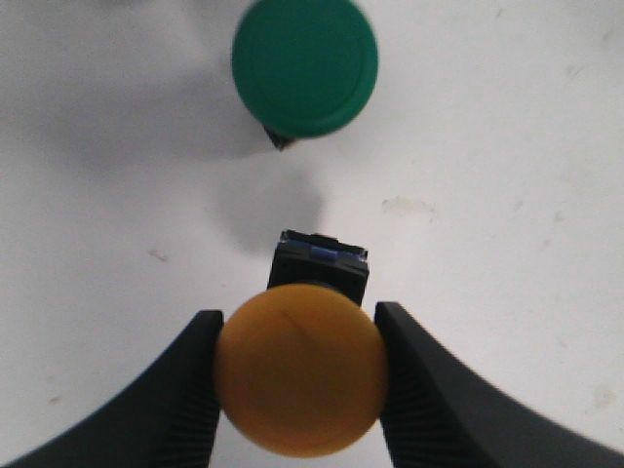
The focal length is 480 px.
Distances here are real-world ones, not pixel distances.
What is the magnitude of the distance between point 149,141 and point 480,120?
0.466ft

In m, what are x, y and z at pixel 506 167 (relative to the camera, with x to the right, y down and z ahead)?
(0.085, -0.020, 0.210)

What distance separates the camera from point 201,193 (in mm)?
203

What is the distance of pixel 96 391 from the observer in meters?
0.21

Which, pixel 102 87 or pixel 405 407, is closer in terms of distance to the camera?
pixel 405 407

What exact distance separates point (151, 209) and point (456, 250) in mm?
132

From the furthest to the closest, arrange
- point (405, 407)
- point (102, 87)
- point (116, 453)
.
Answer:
point (102, 87), point (405, 407), point (116, 453)

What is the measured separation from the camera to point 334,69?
12.5 centimetres

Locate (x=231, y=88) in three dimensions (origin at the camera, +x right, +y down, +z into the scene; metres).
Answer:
(-0.033, -0.051, 0.198)

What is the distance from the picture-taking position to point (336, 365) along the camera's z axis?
0.316 ft

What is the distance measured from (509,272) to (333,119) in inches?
4.99

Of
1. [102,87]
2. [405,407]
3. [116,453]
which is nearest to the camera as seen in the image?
[116,453]

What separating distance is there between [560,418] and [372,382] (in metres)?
0.17

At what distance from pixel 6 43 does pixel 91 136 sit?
0.173 ft

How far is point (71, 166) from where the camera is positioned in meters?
0.20

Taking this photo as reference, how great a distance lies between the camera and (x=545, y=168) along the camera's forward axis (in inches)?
8.41

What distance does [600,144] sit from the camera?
213 millimetres

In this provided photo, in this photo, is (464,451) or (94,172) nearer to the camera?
(464,451)

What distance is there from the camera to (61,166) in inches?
7.92

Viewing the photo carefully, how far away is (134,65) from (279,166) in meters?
0.07

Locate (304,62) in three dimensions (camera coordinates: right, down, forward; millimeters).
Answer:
(-2, -39, 125)

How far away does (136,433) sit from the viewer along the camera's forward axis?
2.72 inches

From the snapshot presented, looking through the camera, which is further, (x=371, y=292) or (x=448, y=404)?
(x=371, y=292)
